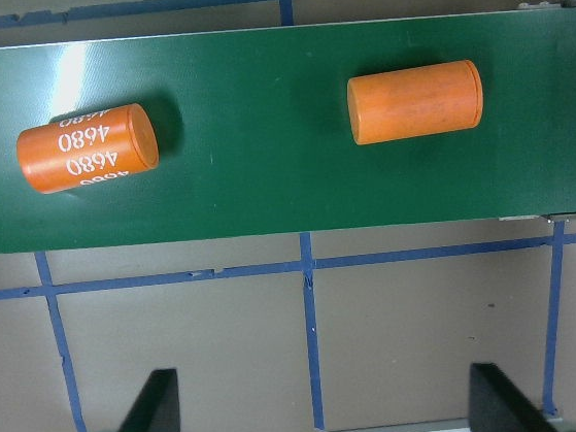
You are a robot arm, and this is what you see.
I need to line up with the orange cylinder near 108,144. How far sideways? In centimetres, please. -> left by 12.9cm
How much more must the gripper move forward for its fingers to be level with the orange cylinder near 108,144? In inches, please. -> 6.5in
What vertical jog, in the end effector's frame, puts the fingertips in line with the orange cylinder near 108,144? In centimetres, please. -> up by 7.9cm
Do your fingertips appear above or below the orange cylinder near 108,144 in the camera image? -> below
